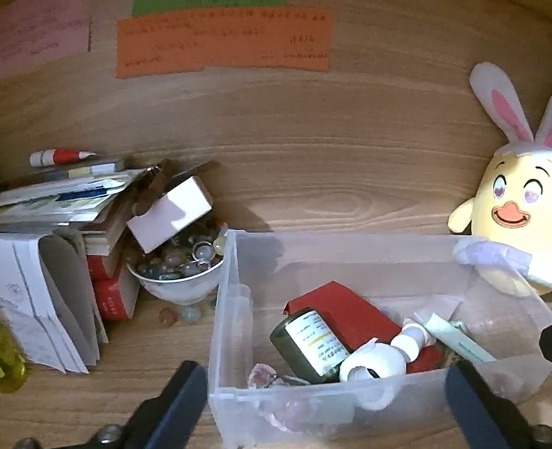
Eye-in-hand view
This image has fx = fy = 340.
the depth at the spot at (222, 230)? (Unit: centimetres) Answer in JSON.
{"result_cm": 32.3}

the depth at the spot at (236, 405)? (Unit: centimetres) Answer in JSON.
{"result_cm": 15.3}

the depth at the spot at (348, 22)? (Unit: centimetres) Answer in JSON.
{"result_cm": 28.8}

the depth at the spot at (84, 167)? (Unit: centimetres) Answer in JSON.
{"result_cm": 27.2}

